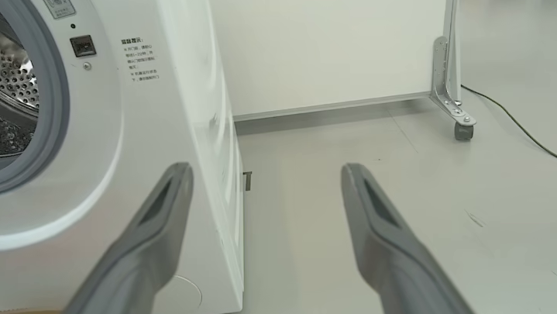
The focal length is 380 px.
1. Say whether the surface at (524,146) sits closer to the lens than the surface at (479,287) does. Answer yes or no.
No.
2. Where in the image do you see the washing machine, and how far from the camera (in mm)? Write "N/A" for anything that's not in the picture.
(159,94), 377 millimeters
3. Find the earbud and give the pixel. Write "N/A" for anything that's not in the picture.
N/A
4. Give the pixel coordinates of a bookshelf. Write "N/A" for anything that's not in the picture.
N/A
